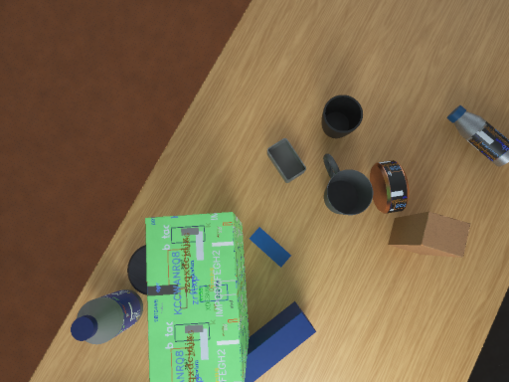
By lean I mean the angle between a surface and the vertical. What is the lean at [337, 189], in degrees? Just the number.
90
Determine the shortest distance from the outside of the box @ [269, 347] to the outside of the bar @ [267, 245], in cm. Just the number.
6.1
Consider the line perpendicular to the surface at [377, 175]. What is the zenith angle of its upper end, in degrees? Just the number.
89
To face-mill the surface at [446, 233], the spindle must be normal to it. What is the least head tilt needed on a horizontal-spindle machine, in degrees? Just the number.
90
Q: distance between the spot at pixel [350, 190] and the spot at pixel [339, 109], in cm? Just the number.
14.6
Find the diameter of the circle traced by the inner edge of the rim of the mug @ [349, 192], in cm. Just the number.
7.1
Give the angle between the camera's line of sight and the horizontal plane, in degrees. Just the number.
82
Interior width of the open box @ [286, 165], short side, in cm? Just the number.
3.7
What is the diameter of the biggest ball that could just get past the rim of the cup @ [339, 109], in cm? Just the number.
5.9
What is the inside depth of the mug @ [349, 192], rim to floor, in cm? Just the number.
6.4
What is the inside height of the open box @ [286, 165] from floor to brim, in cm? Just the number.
2.3
